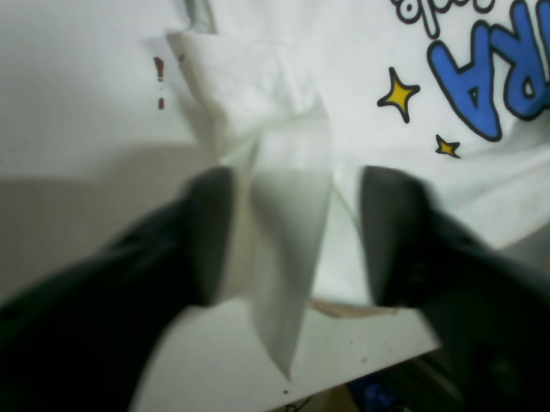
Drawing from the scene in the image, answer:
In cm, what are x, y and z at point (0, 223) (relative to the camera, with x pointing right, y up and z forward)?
(-11.4, -0.7, 14.6)

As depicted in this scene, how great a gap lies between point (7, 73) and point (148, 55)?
0.179 feet

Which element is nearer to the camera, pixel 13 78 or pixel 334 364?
pixel 13 78

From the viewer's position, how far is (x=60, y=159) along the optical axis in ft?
0.489

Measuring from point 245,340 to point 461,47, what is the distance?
0.221m

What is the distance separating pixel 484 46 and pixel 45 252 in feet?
0.892

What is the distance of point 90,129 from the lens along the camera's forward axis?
5.93 inches

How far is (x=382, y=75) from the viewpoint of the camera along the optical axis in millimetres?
186

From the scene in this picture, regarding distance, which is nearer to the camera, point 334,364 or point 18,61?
point 18,61

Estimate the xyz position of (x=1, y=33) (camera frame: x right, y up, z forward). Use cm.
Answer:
(-10.9, 6.9, 13.9)

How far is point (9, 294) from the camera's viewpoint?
0.150 metres

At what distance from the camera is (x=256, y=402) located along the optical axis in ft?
0.609

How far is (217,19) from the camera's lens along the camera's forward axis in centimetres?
15.5

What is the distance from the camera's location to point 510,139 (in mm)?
200

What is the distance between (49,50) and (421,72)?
0.624 feet

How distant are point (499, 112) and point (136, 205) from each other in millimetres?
230

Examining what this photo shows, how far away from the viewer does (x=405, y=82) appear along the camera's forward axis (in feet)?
0.624

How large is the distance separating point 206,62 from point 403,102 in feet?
0.379

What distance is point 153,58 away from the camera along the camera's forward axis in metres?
0.153

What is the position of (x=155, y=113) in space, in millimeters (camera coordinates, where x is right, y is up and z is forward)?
(-55, 43, 156)
